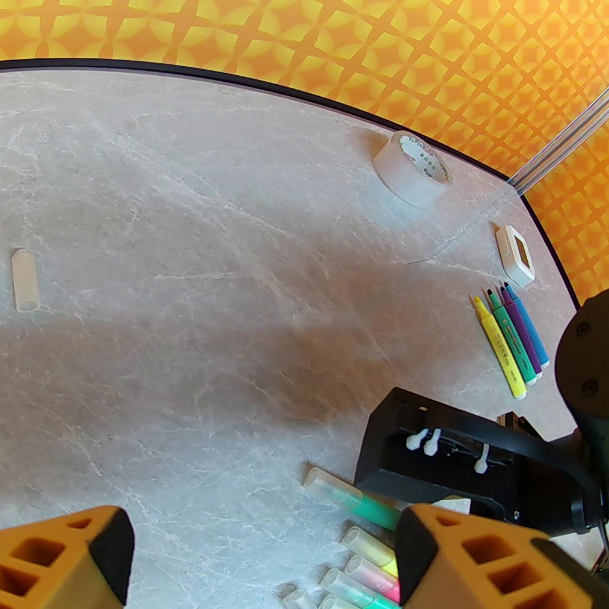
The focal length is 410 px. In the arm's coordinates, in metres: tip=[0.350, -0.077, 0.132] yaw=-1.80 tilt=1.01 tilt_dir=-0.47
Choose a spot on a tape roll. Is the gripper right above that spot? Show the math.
Tape roll: at (409, 168)
Where the gripper would land: (151, 513)
Error right in the image: about 0.228 m
Error up in the image: about 0.324 m
Image right, in the arm's axes = (cos(yaw), sin(yaw)) = (cos(-1.80), sin(-1.80)) = (-0.227, -0.974)
Image up, in the arm's axes = (-sin(yaw), cos(yaw)) = (0.974, -0.227)
Move = error right * image right + error up * image up = 0.228 * (-0.227, -0.974) + 0.324 * (0.974, -0.227) = (0.264, -0.296) m
New position = tip + move = (0.350, -0.077) + (0.264, -0.296) = (0.614, -0.373) m
Distance to move = sqrt(0.264^2 + (-0.296)^2) = 0.397 m
Lined up (within 0.02 m)? 0.397 >= 0.02, so no
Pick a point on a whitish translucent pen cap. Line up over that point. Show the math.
Whitish translucent pen cap: at (324, 486)
Where the gripper would land: (151, 513)
Error right in the image: about 0.100 m
Error up in the image: about 0.017 m
Image right, in the arm's axes = (cos(yaw), sin(yaw)) = (cos(-1.80), sin(-1.80)) = (-0.227, -0.974)
Image up, in the arm's axes = (-sin(yaw), cos(yaw)) = (0.974, -0.227)
Move = error right * image right + error up * image up = 0.100 * (-0.227, -0.974) + 0.017 * (0.974, -0.227) = (-0.006, -0.101) m
New position = tip + move = (0.350, -0.077) + (-0.006, -0.101) = (0.344, -0.178) m
Distance to move = sqrt((-0.006)^2 + (-0.101)^2) = 0.101 m
Lined up already (within 0.02 m)? 0.101 >= 0.02, so no
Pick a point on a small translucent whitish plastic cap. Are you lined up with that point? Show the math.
Small translucent whitish plastic cap: at (359, 541)
Where the gripper would land: (151, 513)
Error right in the image: about 0.127 m
Error up in the image: about -0.021 m
Image right, in the arm's axes = (cos(yaw), sin(yaw)) = (cos(-1.80), sin(-1.80)) = (-0.227, -0.974)
Image up, in the arm's axes = (-sin(yaw), cos(yaw)) = (0.974, -0.227)
Move = error right * image right + error up * image up = 0.127 * (-0.227, -0.974) + (-0.021) * (0.974, -0.227) = (-0.049, -0.119) m
New position = tip + move = (0.350, -0.077) + (-0.049, -0.119) = (0.301, -0.196) m
Distance to move = sqrt((-0.049)^2 + (-0.119)^2) = 0.129 m
Lined up (within 0.02 m)? 0.129 >= 0.02, so no
